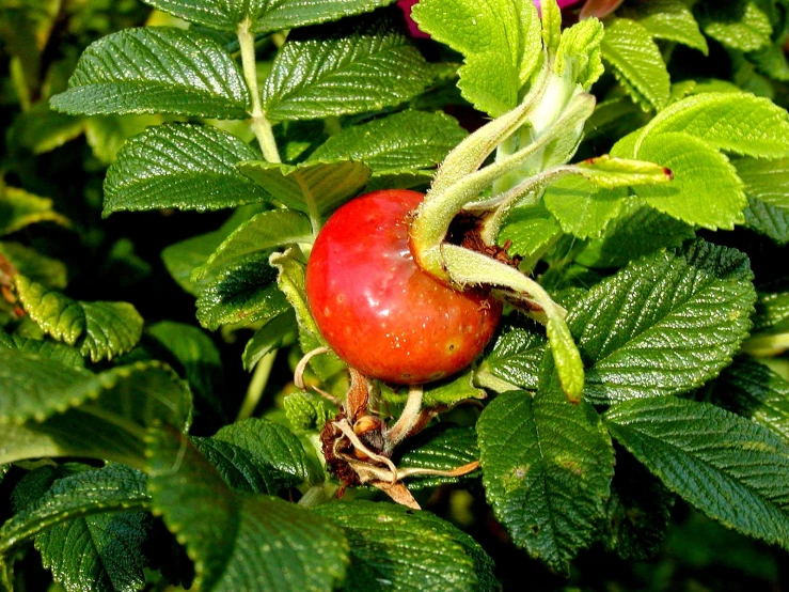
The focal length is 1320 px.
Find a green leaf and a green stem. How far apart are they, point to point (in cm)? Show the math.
Green leaf: pixel (155, 76), depth ≈ 19.4 cm
Green stem: pixel (255, 93), depth ≈ 19.7 cm
Gap in the image plane ≈ 1.5 cm
Depth gap = 19.7 − 19.4 = 0.3 cm
Distance = √(gap in the image plane² + depth gap²) = √(1.5² + 0.3²) = 1.5 cm
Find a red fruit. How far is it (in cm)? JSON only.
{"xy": [390, 296], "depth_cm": 15.7}
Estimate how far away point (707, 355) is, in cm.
17.0
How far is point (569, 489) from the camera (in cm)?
15.8
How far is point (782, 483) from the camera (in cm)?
16.6
